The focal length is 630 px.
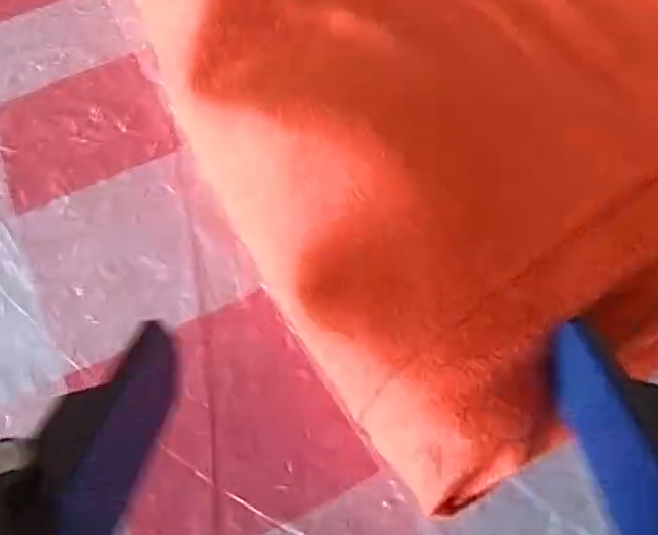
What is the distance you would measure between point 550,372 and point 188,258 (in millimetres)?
102

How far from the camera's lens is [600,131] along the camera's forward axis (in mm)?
158

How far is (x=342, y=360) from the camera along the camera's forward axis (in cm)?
13.0

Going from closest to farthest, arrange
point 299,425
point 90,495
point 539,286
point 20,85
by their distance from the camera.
point 90,495
point 539,286
point 299,425
point 20,85

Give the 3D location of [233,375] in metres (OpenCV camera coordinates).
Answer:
(-0.024, 0.027, 0.155)

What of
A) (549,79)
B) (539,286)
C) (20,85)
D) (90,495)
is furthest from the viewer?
(20,85)

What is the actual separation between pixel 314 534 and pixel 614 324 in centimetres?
8.3

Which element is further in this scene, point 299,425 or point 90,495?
point 299,425

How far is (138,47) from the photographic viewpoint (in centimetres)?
22.5

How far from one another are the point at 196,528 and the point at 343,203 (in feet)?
0.268

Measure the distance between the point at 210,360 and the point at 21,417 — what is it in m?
0.052

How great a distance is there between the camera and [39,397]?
0.148m

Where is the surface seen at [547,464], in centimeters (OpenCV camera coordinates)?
(5.2, 5.0, 14.3)

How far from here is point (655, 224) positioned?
14.0 centimetres

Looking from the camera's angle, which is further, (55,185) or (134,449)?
(55,185)

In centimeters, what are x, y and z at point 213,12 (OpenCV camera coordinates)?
(-3.5, -7.3, 17.0)

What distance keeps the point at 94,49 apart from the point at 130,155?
6.3 centimetres

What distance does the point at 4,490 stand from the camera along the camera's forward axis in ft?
0.230

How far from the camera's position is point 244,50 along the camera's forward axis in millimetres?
168

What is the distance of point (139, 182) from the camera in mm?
188

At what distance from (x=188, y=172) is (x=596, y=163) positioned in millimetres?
119

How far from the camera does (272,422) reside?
0.149 meters

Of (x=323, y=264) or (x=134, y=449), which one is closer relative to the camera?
(x=134, y=449)
